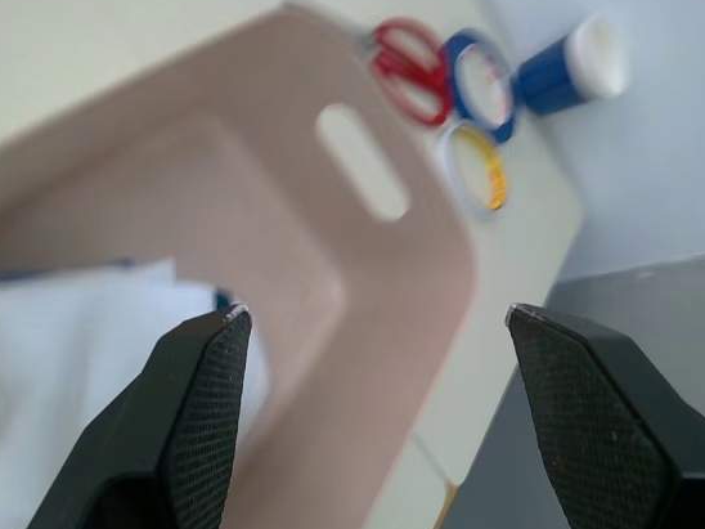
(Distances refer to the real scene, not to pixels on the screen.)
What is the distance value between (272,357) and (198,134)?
129 mm

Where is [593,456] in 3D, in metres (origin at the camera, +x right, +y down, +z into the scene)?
(0.034, 0.027, 0.072)

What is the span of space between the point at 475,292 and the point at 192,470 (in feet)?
0.670

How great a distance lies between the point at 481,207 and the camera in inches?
18.59

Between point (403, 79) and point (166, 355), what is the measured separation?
0.401 m

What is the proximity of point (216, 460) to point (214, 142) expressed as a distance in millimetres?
234

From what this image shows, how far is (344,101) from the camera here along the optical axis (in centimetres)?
25.3

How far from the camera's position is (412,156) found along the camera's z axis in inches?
10.19

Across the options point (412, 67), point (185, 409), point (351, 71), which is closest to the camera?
point (185, 409)

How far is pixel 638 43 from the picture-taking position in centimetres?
51.7

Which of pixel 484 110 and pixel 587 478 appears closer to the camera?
pixel 587 478

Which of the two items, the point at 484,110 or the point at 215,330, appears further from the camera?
the point at 484,110

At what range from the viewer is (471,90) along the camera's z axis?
494mm

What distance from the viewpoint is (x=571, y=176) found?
626 millimetres

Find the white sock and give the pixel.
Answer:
(45, 385)

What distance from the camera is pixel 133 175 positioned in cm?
24.9

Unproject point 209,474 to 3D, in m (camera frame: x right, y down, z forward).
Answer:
(-0.021, 0.030, 0.071)

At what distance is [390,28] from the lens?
42.8 cm
